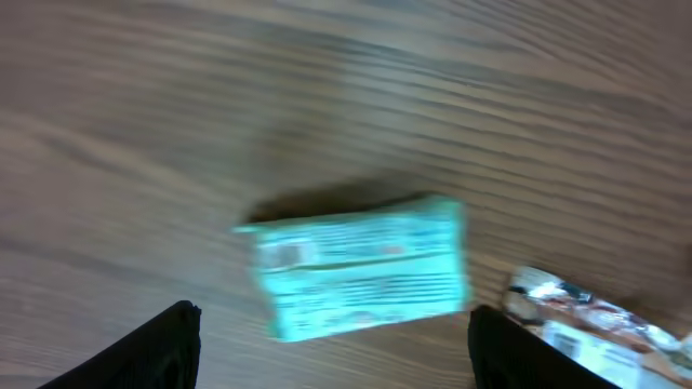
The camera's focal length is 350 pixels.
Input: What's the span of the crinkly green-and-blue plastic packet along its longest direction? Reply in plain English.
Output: Estimated 11.4cm.
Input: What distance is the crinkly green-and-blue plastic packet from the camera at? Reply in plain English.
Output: Looks like 19.3cm.
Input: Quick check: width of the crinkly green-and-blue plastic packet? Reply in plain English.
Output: About 6.7cm, judging by the image.
